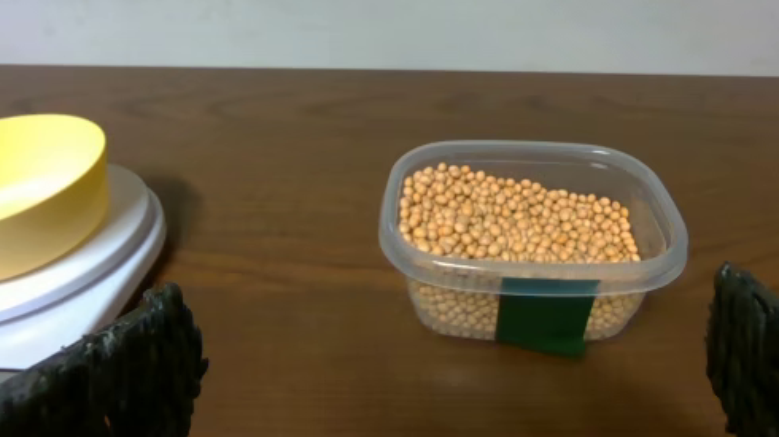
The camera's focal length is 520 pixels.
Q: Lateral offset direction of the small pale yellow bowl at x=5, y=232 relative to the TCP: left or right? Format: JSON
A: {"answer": "left"}
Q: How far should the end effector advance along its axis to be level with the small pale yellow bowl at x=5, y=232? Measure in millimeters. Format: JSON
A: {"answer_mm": 137}
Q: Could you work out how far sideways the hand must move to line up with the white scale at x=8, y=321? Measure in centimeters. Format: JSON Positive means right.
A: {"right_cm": -22.6}
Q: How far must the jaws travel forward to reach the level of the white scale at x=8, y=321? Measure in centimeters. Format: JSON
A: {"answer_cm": 13.1}
